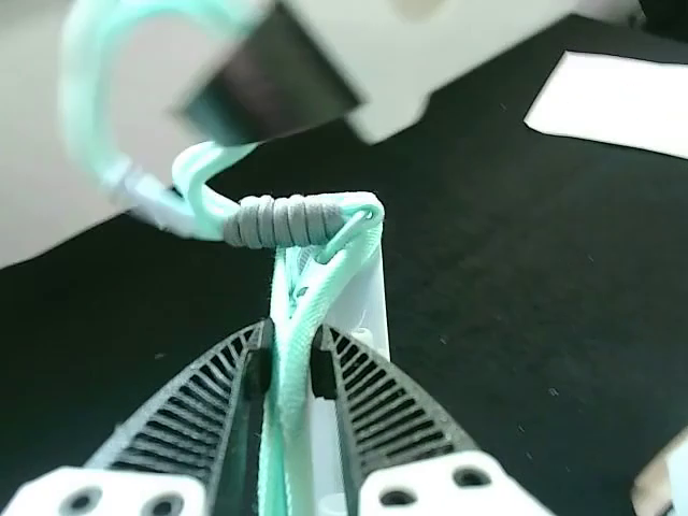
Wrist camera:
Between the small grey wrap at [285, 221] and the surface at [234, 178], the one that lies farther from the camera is the surface at [234, 178].
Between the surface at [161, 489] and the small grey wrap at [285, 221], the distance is nine centimetres.
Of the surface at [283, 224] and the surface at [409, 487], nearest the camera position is the surface at [409, 487].
